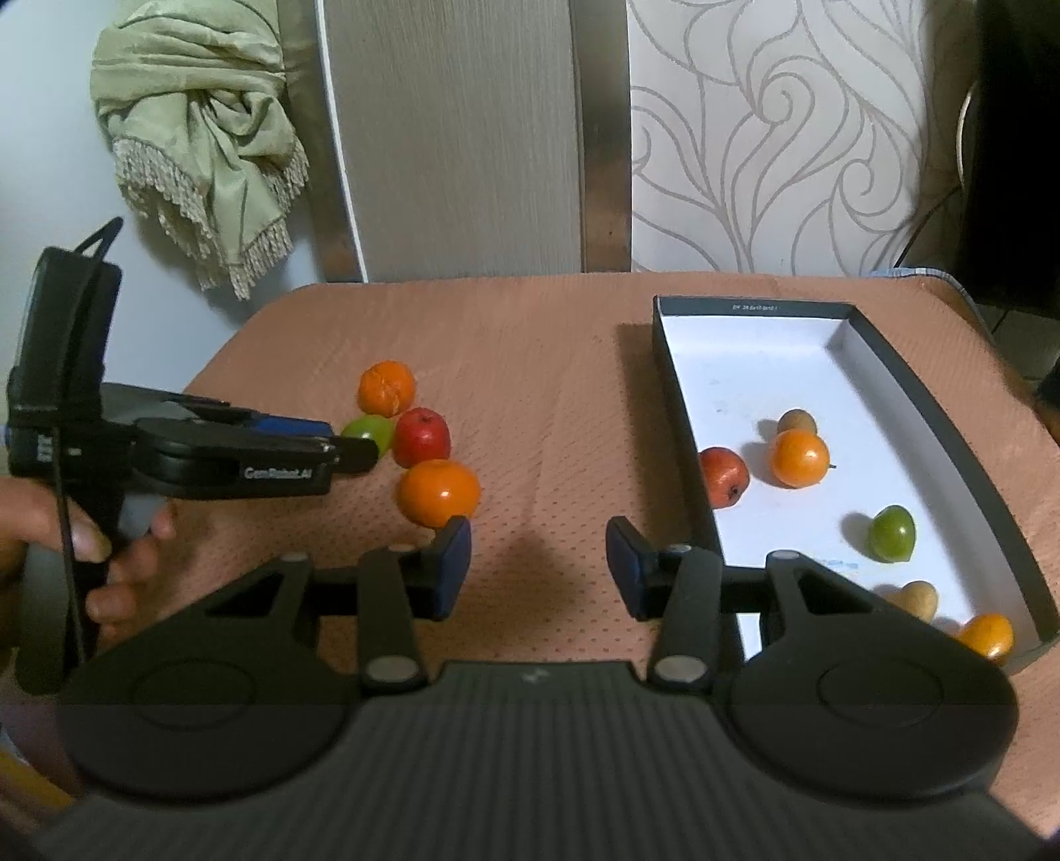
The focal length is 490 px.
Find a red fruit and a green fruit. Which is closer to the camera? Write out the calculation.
Red fruit: pixel (421, 432), depth ≈ 26.8 cm
Green fruit: pixel (892, 533), depth ≈ 18.8 cm
Depths: 18.8 < 26.8
Closer: green fruit
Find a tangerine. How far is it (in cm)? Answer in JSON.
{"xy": [388, 384], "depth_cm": 31.2}
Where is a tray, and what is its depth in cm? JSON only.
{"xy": [737, 363], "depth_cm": 34.7}
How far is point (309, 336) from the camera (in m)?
0.432
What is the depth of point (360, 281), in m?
0.593
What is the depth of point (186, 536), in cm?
23.9
